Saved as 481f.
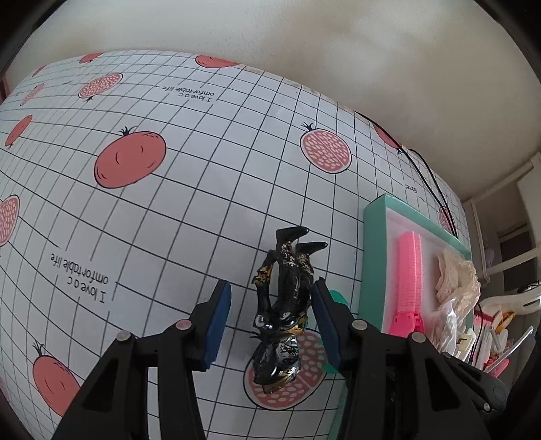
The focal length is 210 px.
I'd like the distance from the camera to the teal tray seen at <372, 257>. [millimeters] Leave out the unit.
162
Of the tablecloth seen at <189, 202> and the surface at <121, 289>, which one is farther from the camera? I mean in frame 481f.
tablecloth seen at <189, 202>
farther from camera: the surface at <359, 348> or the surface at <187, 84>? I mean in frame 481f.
surface at <187, 84>
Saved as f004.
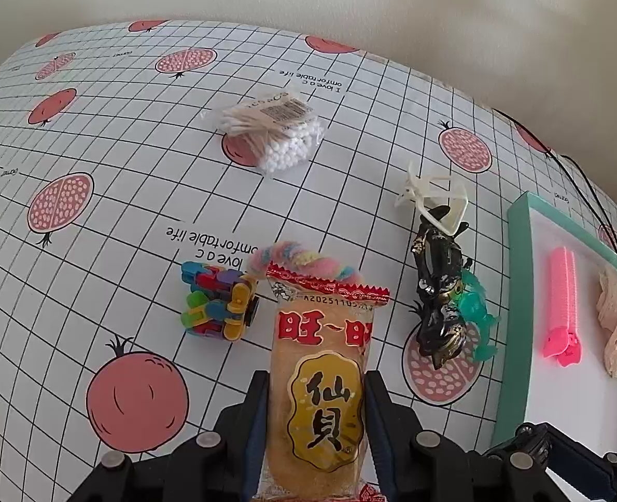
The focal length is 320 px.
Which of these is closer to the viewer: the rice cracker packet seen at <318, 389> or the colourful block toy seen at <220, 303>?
rice cracker packet
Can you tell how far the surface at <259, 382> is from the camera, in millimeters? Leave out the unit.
102
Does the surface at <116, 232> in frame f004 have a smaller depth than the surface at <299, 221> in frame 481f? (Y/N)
N
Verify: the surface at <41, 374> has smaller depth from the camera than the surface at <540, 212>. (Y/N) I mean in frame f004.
Y
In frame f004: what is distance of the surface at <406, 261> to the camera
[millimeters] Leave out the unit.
219
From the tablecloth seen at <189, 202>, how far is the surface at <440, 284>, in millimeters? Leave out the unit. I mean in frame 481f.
277
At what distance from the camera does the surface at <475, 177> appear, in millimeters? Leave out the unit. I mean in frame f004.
272
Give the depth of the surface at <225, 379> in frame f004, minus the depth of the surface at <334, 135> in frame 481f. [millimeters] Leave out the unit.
-54
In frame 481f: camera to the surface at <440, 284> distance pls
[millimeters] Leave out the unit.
177
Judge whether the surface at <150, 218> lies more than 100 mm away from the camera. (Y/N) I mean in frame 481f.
Y
